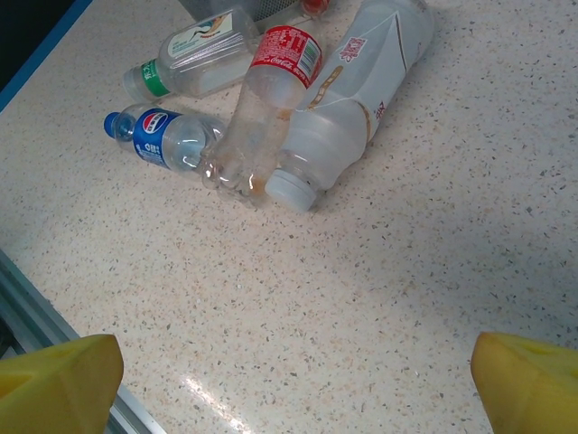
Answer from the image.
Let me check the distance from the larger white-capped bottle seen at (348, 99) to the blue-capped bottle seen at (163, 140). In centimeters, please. Somewhere around 17.1 centimeters.
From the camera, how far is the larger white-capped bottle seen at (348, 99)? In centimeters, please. The camera is 26.6 centimeters from the larger white-capped bottle seen at (348, 99).
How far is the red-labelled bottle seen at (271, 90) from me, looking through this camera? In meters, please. Maybe 0.315 meters.
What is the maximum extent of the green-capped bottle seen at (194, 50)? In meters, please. 0.166 meters or so.
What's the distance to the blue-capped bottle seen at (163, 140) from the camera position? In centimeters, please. Its depth is about 32.2 centimeters.
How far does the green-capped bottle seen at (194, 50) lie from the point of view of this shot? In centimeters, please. The depth is 35.8 centimeters.
